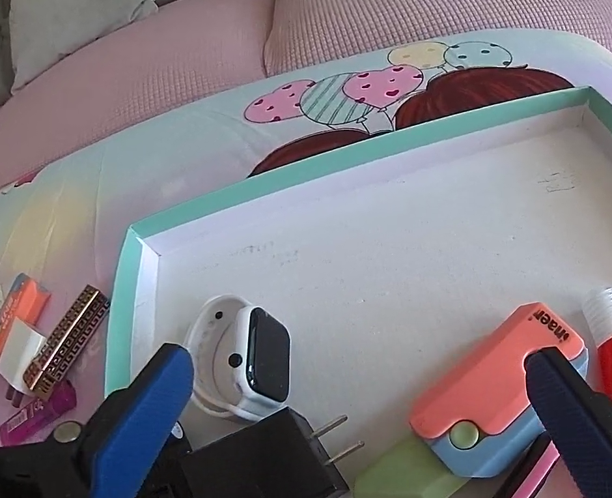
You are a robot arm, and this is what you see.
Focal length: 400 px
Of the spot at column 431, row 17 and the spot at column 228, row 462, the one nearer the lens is the spot at column 228, row 462.
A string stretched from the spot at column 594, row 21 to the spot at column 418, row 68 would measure 29.6cm.
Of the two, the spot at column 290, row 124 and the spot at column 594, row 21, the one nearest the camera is the spot at column 290, row 124.
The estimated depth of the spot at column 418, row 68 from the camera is 28.6cm.
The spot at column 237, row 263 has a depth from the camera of 21.8cm.
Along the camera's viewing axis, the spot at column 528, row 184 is 18.8cm out.
